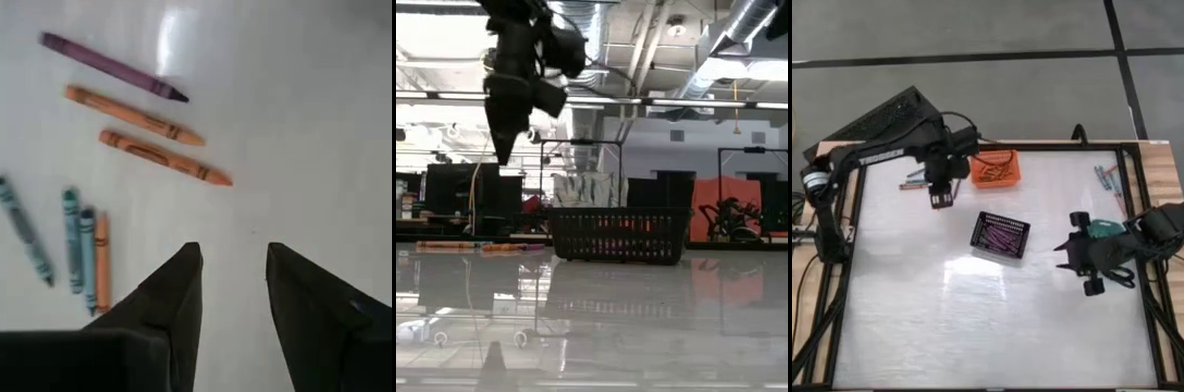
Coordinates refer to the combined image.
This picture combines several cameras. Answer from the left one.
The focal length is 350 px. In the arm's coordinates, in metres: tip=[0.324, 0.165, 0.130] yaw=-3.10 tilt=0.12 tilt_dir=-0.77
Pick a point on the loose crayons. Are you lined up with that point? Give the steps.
Loose crayons: at (160, 157)
Where the gripper would land: (233, 178)
Gap right in the image ≈ -0.046 m
Gap up in the image ≈ 0.014 m
Image right, in the arm's axes = (cos(yaw), sin(yaw)) = (cos(-3.10), sin(-3.10)) = (-0.999, -0.042)
Image up, in the arm's axes = (-sin(yaw), cos(yaw)) = (0.042, -0.999)
Move = gap right × image right + gap up × image up = -0.046 × (-0.999, -0.042) + 0.014 × (0.042, -0.999) = (0.047, -0.012) m
Target = tip + move = (0.324, 0.165) + (0.047, -0.012) = (0.371, 0.153) m
Length of the move = √(0.047² + (-0.012)²) = 0.049 m
Lined up (within 0.02 m)? 0.049 ≥ 0.02, so no
